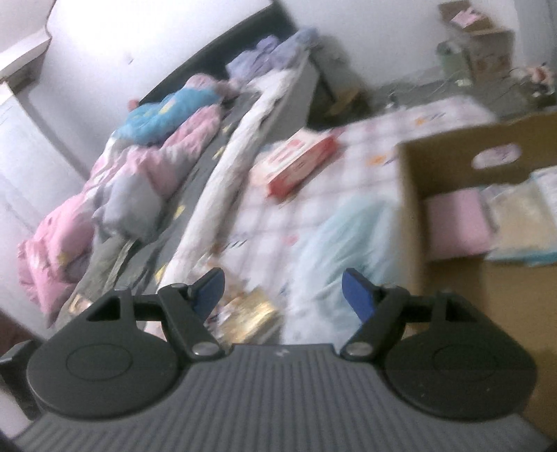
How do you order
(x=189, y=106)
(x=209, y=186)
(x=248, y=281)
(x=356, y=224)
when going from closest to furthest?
(x=356, y=224) < (x=248, y=281) < (x=209, y=186) < (x=189, y=106)

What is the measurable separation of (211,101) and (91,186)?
741 millimetres

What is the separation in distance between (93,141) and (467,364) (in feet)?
14.01

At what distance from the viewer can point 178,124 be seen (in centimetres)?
111.5

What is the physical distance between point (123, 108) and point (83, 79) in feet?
2.52

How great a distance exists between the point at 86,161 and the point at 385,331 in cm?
399.1

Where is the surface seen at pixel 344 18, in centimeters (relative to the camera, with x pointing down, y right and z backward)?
(-131.6, 40.6, -134.1)

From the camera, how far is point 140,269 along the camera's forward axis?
60.2cm

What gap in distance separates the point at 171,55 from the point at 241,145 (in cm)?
189.4

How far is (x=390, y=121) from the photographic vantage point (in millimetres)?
515

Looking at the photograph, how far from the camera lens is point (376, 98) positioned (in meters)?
1.51

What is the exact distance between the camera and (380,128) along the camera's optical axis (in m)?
0.52

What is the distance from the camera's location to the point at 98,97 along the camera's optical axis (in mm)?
2377

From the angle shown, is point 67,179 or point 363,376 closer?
point 363,376

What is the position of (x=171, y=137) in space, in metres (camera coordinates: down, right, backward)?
(-0.361, -0.518, -1.086)

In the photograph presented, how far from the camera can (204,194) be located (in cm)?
63.5

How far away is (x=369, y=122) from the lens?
556 mm

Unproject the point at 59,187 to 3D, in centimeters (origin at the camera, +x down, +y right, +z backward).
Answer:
(-32.9, -258.9, -217.4)

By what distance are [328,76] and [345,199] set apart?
1.65 metres

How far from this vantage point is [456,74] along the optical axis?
1150mm

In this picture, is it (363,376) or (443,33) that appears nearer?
(363,376)

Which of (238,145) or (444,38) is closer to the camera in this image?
(238,145)

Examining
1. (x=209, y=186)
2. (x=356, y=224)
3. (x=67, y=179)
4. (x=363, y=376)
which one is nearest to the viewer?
(x=363, y=376)
